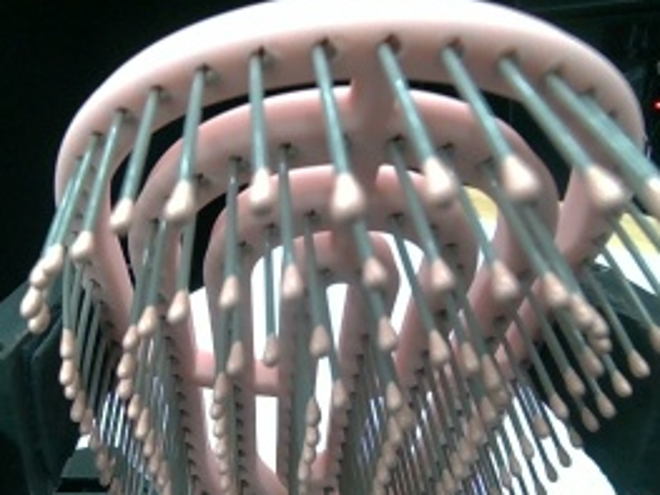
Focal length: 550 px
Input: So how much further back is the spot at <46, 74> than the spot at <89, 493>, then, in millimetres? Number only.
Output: 777
